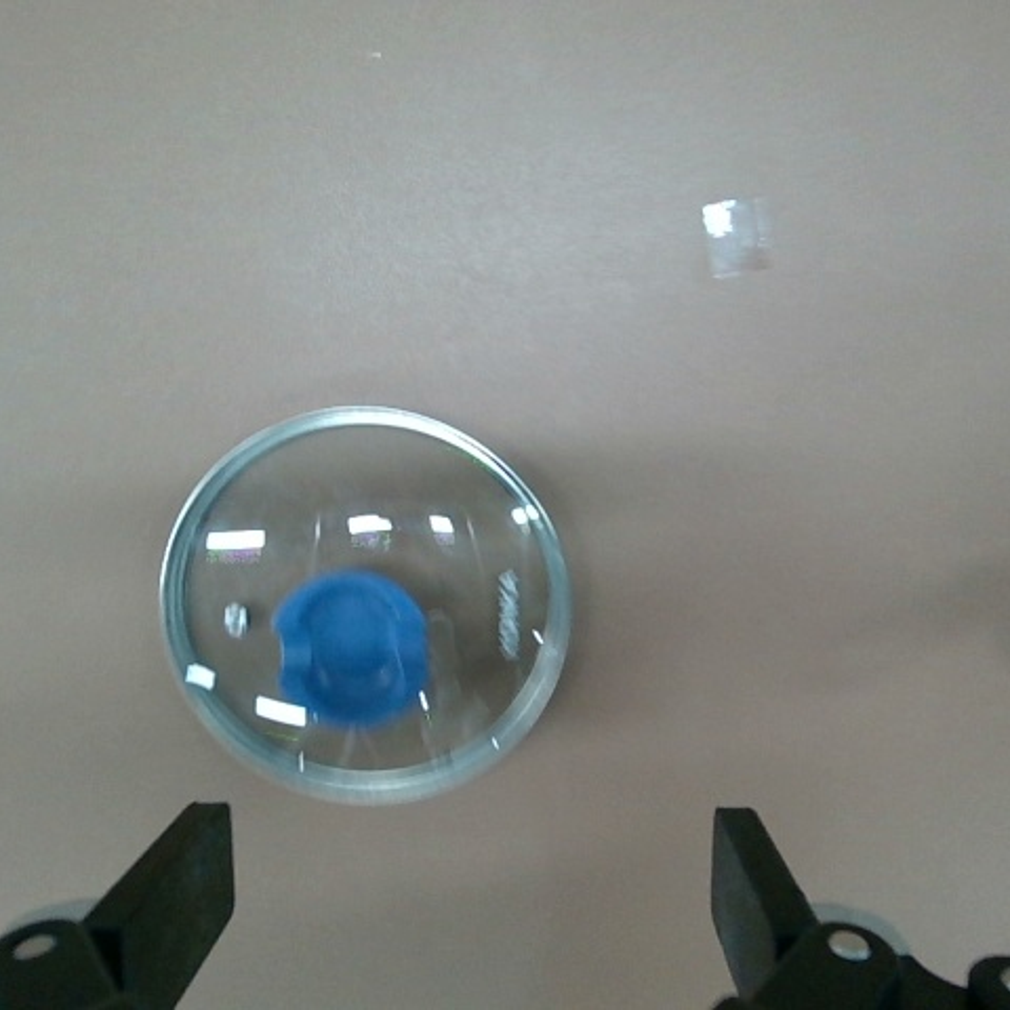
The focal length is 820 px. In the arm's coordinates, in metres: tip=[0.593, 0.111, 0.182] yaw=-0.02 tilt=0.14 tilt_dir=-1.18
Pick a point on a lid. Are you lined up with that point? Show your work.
Lid: at (457, 508)
Spot straight below the gripper: (479, 569)
Gap right in the picture: about -0.008 m
Gap up in the picture: about 0.026 m
Picture right, in the arm's axes = (cos(yaw), sin(yaw)) = (cos(-0.02), sin(-0.02)) = (1.000, -0.020)
Picture up, in the arm's axes = (-sin(yaw), cos(yaw)) = (0.020, 1.000)
Move = gap right * picture right + gap up * picture up = -0.008 * (1.000, -0.020) + 0.026 * (0.020, 1.000) = (-0.007, 0.026) m
New position = tip + move = (0.593, 0.111) + (-0.007, 0.026) = (0.586, 0.137) m
Length of the move = sqrt((-0.007)^2 + 0.026^2) = 0.027 m
Lined up (within 0.02 m)? 0.027 >= 0.02, so no
